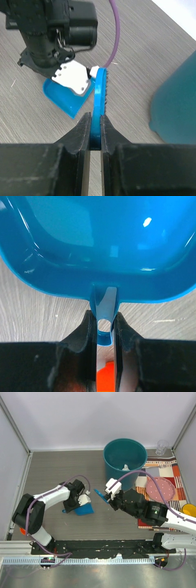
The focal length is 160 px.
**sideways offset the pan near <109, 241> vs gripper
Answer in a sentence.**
In the left-right direction, the pan near <109, 241> is displaced from the claw by 3 millimeters to the right.

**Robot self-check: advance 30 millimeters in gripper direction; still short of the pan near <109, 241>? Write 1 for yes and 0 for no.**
0

